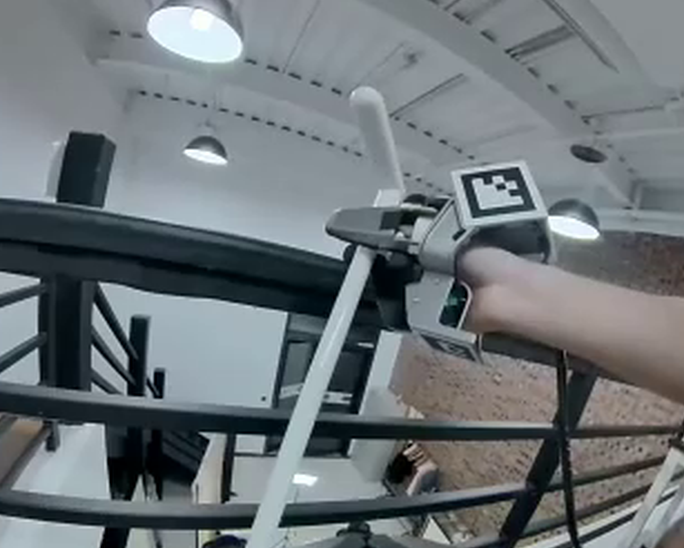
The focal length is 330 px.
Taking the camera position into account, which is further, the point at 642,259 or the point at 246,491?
the point at 246,491

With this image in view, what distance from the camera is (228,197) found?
17.997 ft

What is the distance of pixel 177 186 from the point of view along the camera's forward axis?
5186 mm

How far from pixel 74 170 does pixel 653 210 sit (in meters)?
4.979

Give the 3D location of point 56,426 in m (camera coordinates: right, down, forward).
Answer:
(-1.179, 0.531, 1.046)

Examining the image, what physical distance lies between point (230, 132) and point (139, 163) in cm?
147.7

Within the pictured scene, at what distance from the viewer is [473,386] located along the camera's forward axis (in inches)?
191.44

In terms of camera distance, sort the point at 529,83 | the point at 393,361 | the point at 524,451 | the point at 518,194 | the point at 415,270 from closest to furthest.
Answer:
the point at 518,194 < the point at 415,270 < the point at 529,83 < the point at 524,451 < the point at 393,361

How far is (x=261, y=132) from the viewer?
559.6 centimetres

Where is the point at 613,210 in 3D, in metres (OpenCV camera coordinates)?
(3.215, -0.964, 3.513)

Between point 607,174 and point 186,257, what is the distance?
413.7 cm

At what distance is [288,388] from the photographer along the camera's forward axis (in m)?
6.465

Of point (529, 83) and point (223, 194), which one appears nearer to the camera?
point (529, 83)

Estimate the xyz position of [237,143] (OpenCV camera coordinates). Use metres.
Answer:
(-1.656, -2.139, 5.473)

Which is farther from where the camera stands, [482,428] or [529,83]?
[529,83]

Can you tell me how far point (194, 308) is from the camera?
17.535ft

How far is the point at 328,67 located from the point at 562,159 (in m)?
2.859

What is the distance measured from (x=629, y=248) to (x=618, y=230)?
0.953 feet

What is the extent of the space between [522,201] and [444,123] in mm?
4410

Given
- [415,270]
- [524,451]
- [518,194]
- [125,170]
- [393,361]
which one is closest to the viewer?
[518,194]

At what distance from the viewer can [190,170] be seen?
17.215ft

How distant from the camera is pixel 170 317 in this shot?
5.196 metres

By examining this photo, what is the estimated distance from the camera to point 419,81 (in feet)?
11.108
